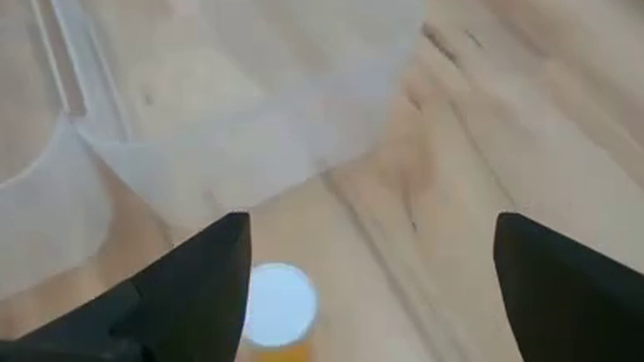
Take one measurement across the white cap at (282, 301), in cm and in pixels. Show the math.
Actual span ≈ 2.5 cm
Edges: (277, 347), (287, 265)
Span in pixels = √((287 − 277)² + (347 − 265)²) = 83 px
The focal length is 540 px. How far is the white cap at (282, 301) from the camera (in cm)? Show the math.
Distance = focal length × actual span ÷ span in pixels = 540 × 2.5 ÷ 83 = 16.3 cm
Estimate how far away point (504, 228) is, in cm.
9.9
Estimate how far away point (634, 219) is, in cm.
24.6
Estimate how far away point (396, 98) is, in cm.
28.6
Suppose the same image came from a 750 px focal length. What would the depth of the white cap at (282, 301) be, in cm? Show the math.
Distance = focal length × actual span ÷ span in pixels = 750 × 2.5 ÷ 83 = 22.6 cm
